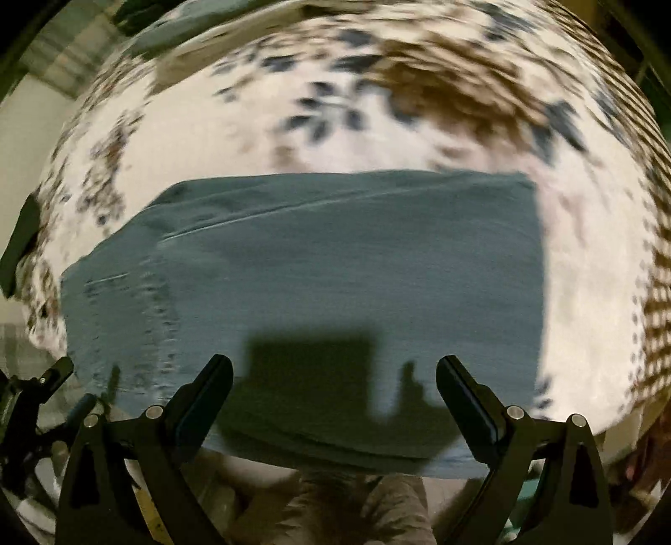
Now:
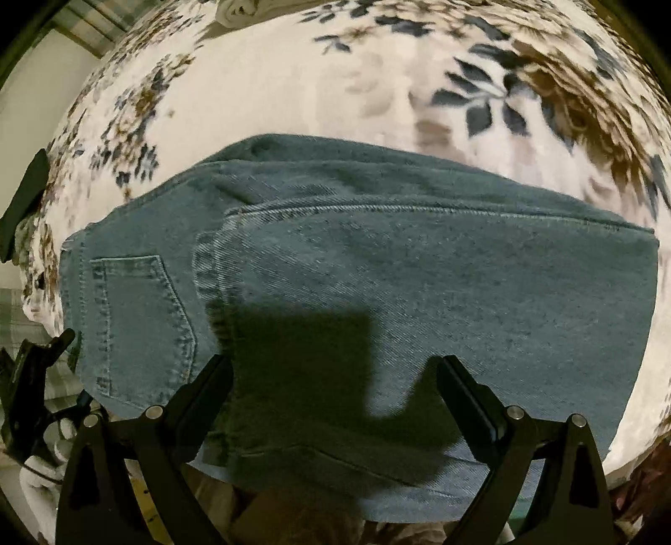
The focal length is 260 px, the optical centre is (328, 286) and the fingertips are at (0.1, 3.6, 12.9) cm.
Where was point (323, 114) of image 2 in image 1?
[213, 160]
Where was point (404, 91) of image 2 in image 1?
[264, 127]
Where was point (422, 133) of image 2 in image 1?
[275, 157]
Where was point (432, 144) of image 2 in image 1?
[282, 163]
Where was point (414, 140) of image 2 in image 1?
[270, 164]
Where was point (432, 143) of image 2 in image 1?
[282, 163]
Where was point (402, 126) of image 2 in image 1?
[261, 156]
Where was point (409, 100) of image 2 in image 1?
[266, 134]
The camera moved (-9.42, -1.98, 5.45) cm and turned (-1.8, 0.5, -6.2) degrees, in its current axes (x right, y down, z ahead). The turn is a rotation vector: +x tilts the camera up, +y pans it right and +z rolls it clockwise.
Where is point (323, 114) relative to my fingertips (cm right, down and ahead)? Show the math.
Same point in image 1: (213, 160)
Lens distortion: too large to triangulate
Depth ≈ 15.4 cm
Right of the camera ≈ -0.4 cm
Down from the camera ≈ -12.1 cm
Offset = (right, down, depth) - fingertips = (-0.4, -12.1, 15.4) - (0.1, 3.6, 12.9) = (-0.5, -15.7, 2.5) cm
If I closed now, would that point be between the fingertips? no
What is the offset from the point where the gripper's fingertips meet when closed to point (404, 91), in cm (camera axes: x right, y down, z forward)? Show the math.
Same point in image 1: (264, 127)
Lens distortion: too large to triangulate
Depth ≈ 13.5 cm
Right of the camera ≈ 5.2 cm
Down from the camera ≈ -13.3 cm
Offset = (right, down, depth) - fingertips = (5.2, -13.3, 13.5) - (0.1, 3.6, 12.9) = (5.1, -16.9, 0.6) cm
If I closed now, would that point be between the fingertips? no
